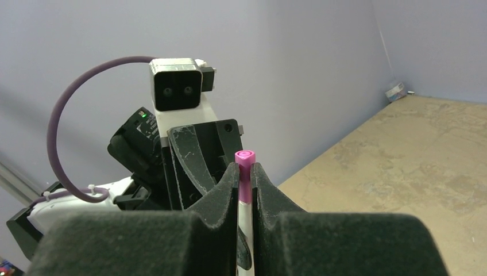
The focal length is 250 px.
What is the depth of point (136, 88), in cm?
60.7
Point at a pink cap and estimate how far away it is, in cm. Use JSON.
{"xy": [244, 155], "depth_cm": 14.0}
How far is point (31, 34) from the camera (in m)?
0.521
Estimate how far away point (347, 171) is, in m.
0.646
